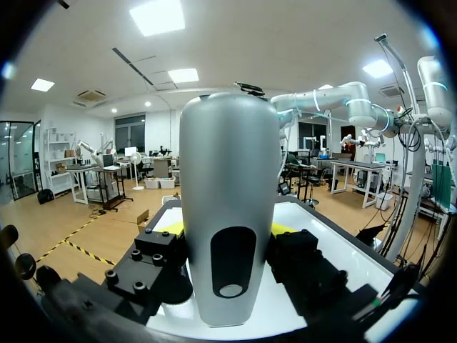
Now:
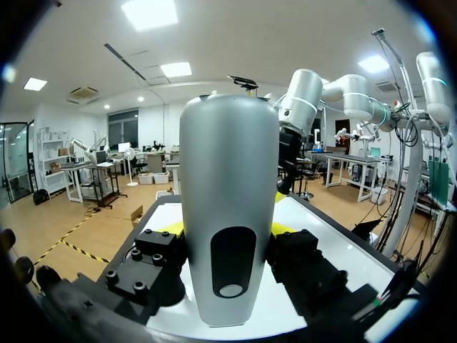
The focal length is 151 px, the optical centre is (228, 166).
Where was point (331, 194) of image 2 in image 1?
[336, 201]
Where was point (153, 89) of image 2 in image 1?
[161, 94]
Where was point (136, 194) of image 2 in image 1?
[141, 198]
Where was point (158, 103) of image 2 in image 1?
[165, 109]
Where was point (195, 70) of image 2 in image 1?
[202, 76]
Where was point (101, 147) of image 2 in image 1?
[108, 150]
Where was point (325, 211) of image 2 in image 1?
[330, 217]
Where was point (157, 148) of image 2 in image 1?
[164, 153]
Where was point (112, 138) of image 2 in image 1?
[119, 142]
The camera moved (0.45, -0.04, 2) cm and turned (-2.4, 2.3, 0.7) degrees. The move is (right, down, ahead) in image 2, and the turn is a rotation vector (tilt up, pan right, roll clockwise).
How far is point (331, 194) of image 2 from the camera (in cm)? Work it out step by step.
Same point in image 1: (336, 201)
Lens distortion: too large to triangulate
Depth ≈ 251.8 cm
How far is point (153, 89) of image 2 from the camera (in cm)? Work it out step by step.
Same point in image 1: (161, 94)
Lens distortion: too large to triangulate
Depth ≈ 336.2 cm
